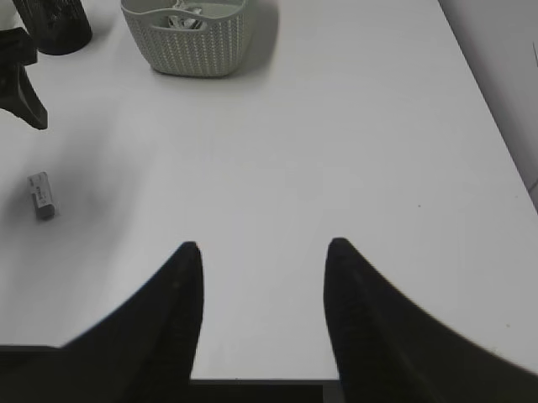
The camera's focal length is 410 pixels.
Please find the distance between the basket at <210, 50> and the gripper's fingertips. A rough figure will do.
~41 cm
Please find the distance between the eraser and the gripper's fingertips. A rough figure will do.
~37 cm
